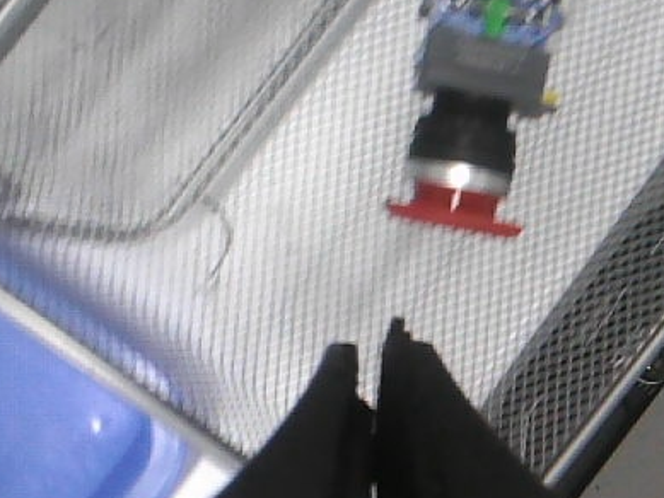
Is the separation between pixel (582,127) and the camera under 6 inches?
no
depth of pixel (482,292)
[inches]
12.8 inches
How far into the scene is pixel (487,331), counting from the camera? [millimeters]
325 millimeters
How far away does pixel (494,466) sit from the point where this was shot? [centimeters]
8.4 centimeters
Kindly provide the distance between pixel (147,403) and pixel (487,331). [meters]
0.154 meters
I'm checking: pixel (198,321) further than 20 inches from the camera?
no
